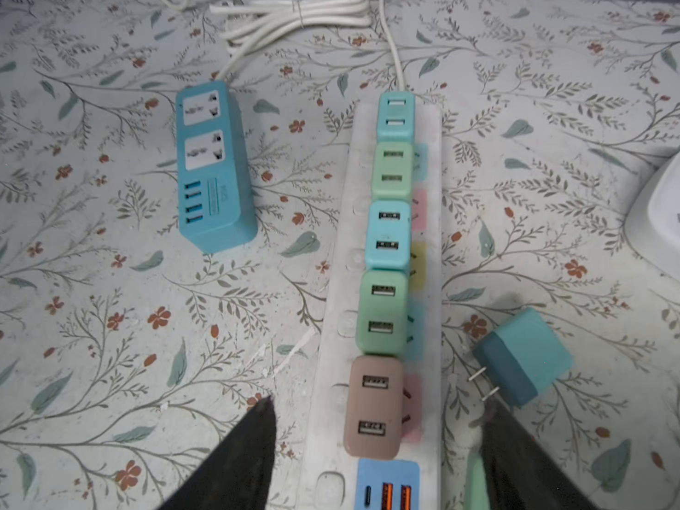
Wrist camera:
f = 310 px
Prompt: If the brown plug near 377,431 were picked up and set down right beside the white strip, would it have moved mostly away from the camera or toward the camera?
Response: away from the camera

Prompt: Counting sideways only, which of the white strip or the loose teal plug near 525,356 sits farther from the right side of the frame?
Response: the white strip

Prompt: Poking the USB ports so it drifts toward the loose teal plug near 525,356: right or left side, as the camera sees it?
Response: left

Prompt: Moving at the same steady speed straight from the camera, which could the gripper reach last, the brown plug near 377,431 or the white strip?
Response: the white strip

Prompt: If the picture loses rows of pixels from its bottom, does the USB ports outlast the loose teal plug near 525,356?
Response: no

